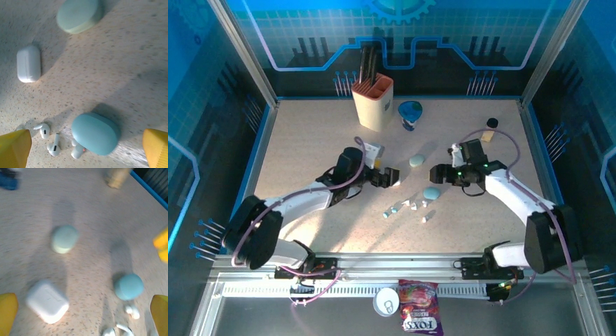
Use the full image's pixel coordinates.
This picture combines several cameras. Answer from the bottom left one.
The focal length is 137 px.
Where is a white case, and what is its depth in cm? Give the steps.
Location: (47, 301)
Edges: (31, 287), (62, 315)
Size in the image = sqrt((62 - 31)**2 + (315 - 287)**2) = 42 px
Physical size ~ 6.0 cm
Distance = focal length * physical size / size in the image = 137 * 6.0 / 42 = 19.6 cm
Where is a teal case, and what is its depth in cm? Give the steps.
Location: (129, 286)
Edges: (115, 295), (141, 279)
Size in the image = sqrt((141 - 115)**2 + (295 - 279)**2) = 31 px
Physical size ~ 5.8 cm
Distance = focal length * physical size / size in the image = 137 * 5.8 / 31 = 25.6 cm
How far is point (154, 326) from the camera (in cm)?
25.3
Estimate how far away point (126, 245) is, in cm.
33.9
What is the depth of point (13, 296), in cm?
8.9
